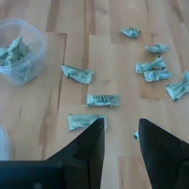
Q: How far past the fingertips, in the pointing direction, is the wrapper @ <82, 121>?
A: 123 millimeters
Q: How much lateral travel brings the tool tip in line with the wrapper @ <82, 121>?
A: Left: 47 millimeters
